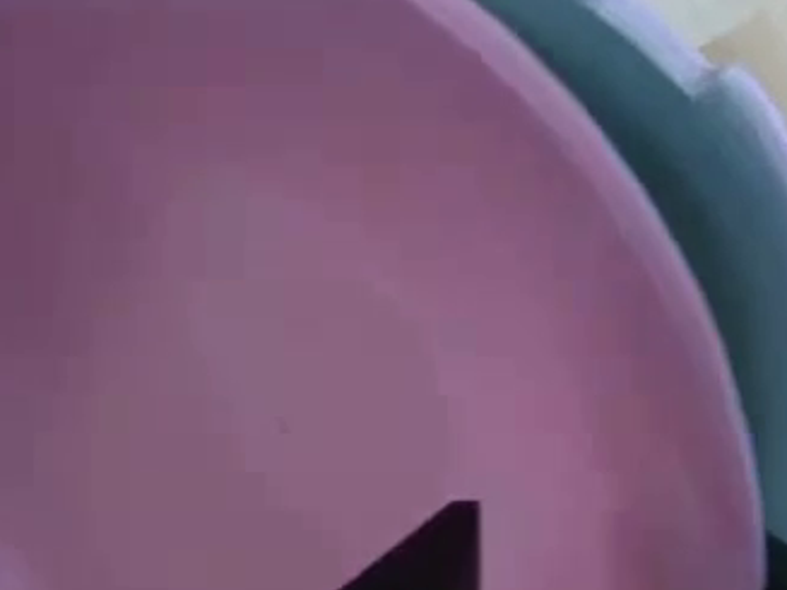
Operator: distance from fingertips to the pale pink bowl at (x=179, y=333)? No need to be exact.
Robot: roughly 8 centimetres
